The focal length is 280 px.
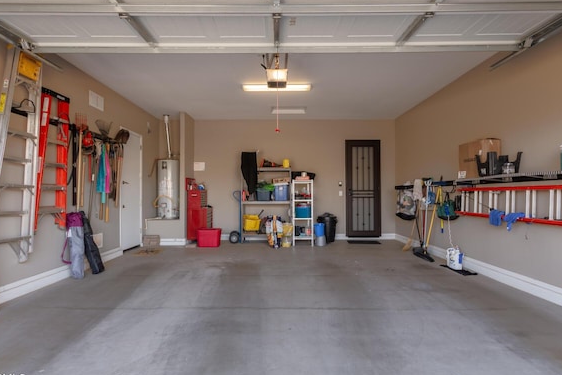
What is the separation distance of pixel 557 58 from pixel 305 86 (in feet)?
10.2

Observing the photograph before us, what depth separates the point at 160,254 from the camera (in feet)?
18.1

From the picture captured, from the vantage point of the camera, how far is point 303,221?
7.13 meters

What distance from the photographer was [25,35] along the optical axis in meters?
2.91

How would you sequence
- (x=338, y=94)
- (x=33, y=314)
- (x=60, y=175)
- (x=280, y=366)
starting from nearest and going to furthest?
1. (x=280, y=366)
2. (x=33, y=314)
3. (x=60, y=175)
4. (x=338, y=94)

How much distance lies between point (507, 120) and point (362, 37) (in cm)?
235

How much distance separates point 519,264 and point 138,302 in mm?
4580

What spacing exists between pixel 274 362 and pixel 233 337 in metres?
0.49

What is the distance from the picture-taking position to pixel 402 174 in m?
6.87

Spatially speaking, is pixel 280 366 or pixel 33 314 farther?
pixel 33 314

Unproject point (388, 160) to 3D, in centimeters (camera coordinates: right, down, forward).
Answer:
(275, -70, 733)

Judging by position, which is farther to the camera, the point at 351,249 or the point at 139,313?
the point at 351,249

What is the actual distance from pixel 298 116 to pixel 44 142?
16.7ft

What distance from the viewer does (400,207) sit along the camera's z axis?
614 centimetres

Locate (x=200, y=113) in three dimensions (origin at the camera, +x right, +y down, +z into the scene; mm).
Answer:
(-1913, -1758, 6668)

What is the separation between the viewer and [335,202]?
24.0ft

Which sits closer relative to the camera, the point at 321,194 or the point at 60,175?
the point at 60,175

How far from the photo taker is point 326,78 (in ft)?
15.2

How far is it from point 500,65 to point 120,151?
6.08 meters

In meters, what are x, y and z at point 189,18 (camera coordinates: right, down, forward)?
(-0.87, -1.60, 2.65)

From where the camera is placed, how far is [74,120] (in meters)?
4.13

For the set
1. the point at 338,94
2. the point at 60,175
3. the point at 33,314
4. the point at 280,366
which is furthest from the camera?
the point at 338,94

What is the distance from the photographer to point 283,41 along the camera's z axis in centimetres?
307
